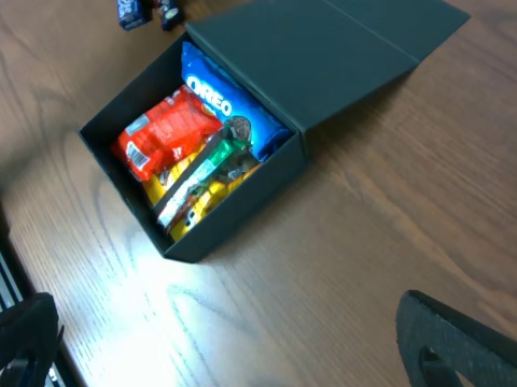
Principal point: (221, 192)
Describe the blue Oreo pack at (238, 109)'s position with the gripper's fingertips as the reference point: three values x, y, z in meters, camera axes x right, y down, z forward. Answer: (0.017, -0.120, 0.266)
